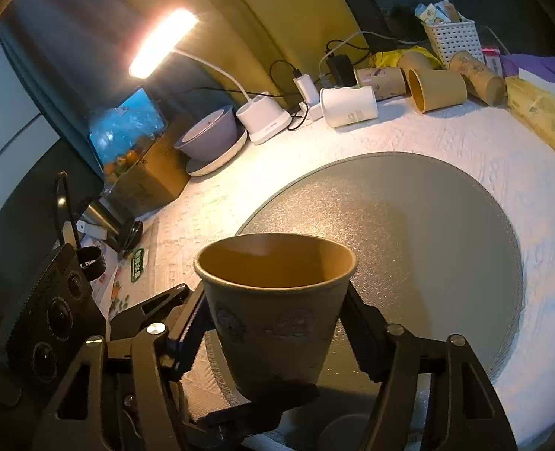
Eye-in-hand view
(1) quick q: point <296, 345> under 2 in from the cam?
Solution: no
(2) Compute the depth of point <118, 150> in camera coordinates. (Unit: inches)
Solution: approx. 18.6 in
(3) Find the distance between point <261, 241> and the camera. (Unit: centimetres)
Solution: approx. 13.3 cm
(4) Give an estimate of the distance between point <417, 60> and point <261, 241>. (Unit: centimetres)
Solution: approx. 40.7 cm
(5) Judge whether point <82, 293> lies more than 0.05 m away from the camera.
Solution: yes
